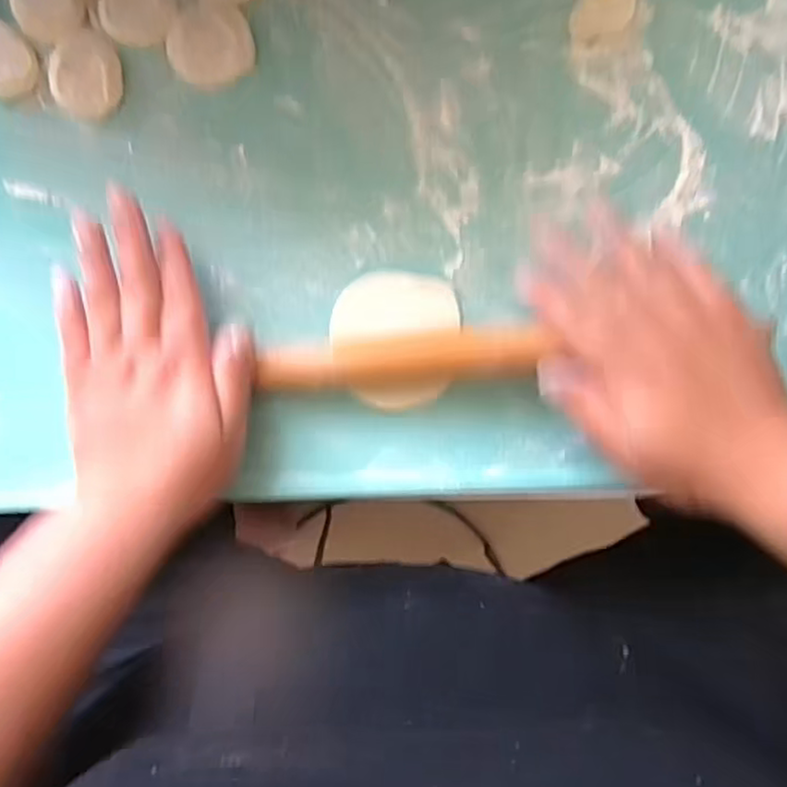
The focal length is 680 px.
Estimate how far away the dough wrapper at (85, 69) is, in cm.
33.9
